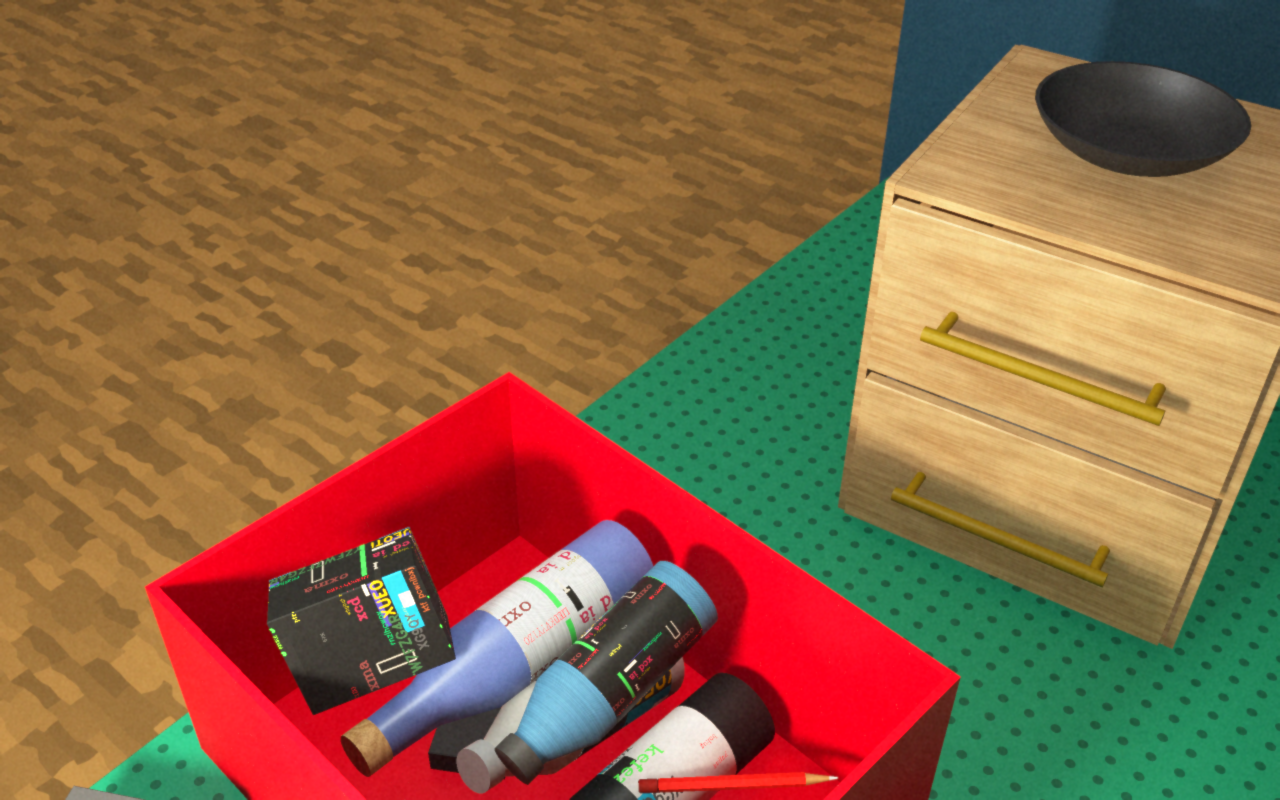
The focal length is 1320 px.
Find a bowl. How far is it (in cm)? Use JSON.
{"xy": [1141, 117], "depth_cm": 97.5}
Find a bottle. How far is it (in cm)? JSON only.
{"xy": [506, 643], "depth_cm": 83.5}
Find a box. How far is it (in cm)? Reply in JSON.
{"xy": [359, 621], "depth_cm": 79.0}
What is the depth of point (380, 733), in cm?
79.6
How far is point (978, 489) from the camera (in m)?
1.007
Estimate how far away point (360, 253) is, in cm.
248.7
